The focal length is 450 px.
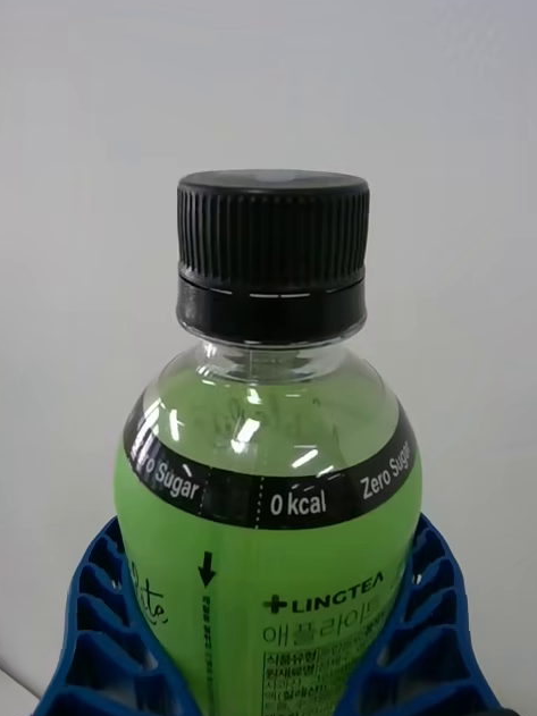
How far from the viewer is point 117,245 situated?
264mm

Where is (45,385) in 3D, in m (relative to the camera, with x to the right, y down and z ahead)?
(-0.165, 0.020, 0.327)

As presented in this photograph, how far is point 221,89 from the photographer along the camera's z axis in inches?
8.15

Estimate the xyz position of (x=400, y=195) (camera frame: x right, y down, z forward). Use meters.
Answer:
(0.057, -0.070, 0.192)

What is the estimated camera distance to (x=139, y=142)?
0.237 meters

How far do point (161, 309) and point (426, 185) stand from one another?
15.6 cm

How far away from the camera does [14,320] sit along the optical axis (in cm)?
32.1

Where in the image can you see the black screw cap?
(271, 259)

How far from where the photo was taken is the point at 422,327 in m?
0.205

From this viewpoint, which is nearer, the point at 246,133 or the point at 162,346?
the point at 246,133

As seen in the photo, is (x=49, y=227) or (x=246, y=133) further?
(x=49, y=227)

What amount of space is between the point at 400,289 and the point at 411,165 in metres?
0.053

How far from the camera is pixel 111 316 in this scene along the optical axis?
279mm

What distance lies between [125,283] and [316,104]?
14.6 cm

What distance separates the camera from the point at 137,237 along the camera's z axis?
0.840ft

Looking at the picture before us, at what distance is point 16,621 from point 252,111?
0.547 metres

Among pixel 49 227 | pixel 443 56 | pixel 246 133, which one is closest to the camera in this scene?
pixel 443 56

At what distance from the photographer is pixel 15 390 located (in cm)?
34.2
